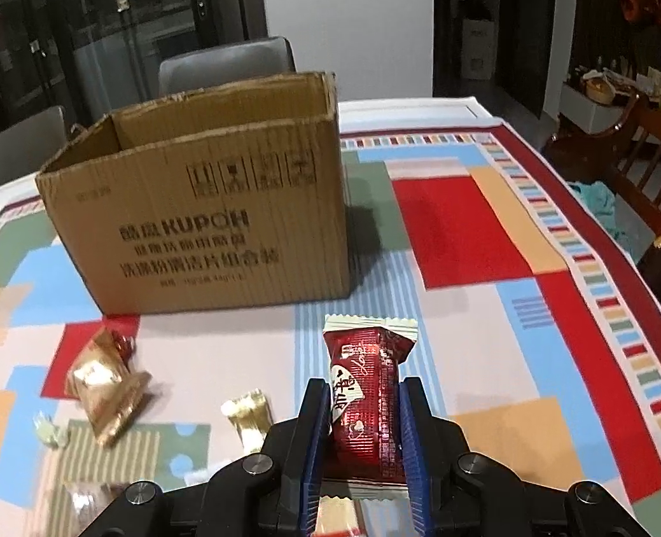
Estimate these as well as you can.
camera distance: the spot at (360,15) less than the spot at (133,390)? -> Nope
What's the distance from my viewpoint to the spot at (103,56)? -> Approximately 1288 millimetres.
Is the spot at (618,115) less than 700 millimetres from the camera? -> Nope
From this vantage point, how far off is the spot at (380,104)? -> 672 millimetres.
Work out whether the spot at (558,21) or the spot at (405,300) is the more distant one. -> Looks like the spot at (558,21).
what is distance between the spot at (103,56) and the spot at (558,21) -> Just about 2606 millimetres.
